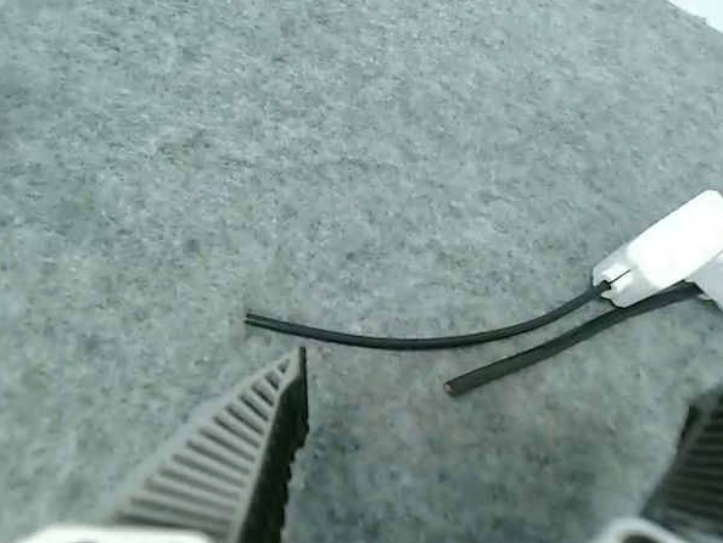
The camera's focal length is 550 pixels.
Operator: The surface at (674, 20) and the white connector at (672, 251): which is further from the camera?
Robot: surface at (674, 20)
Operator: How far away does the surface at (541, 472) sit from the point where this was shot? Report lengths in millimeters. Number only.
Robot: 173
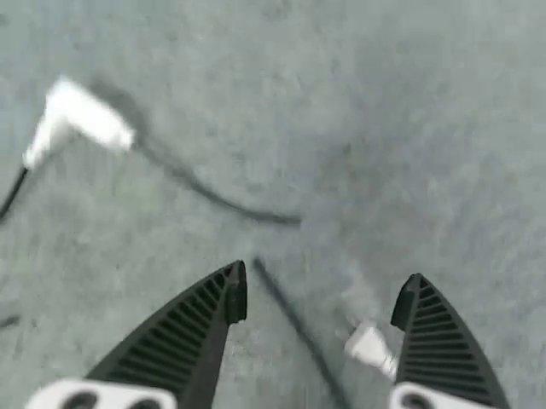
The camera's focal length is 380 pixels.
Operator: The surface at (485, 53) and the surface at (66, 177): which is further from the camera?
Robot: surface at (485, 53)
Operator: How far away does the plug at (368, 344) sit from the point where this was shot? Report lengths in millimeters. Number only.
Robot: 254
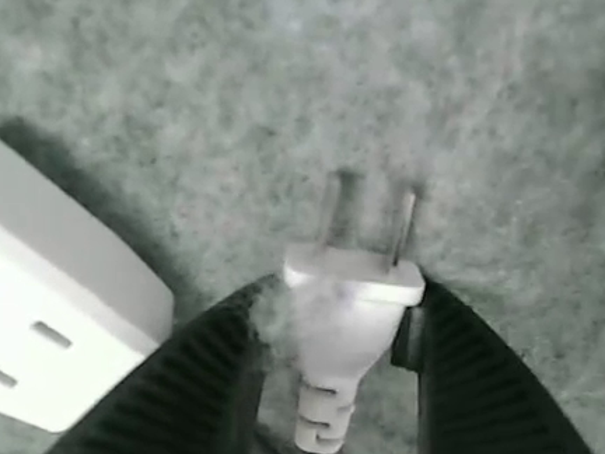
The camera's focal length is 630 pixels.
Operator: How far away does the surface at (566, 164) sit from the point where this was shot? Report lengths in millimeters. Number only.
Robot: 108
